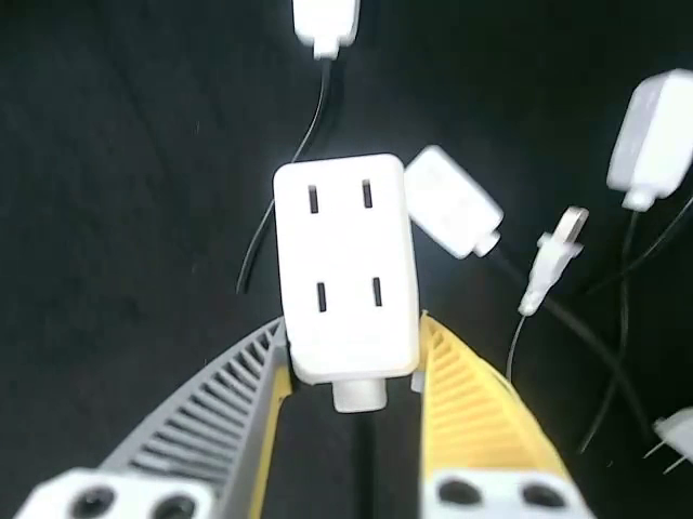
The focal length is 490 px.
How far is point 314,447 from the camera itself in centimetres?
27.7

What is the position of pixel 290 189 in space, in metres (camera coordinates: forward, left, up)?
(0.120, 0.011, 0.016)

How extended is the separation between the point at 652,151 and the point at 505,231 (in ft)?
0.230

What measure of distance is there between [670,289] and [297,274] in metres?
0.214

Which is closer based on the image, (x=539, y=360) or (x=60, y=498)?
(x=60, y=498)

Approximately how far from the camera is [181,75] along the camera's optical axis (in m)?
0.256

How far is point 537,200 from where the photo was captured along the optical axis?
0.243m

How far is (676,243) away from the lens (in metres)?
0.239

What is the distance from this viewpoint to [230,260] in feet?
0.874

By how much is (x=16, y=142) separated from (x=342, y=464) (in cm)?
25.4

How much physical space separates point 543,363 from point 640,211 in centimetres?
8.8

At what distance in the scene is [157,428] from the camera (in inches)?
3.45

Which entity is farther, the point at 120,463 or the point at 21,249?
the point at 21,249

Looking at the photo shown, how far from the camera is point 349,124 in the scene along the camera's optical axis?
0.249m

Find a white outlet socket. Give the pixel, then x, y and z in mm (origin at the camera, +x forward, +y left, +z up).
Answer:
[344,276], at (117, -2, -5)

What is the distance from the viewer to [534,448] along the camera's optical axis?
83 mm

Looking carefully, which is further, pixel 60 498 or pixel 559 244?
pixel 559 244

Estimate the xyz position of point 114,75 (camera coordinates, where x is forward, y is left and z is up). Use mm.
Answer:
(260, 116, 94)
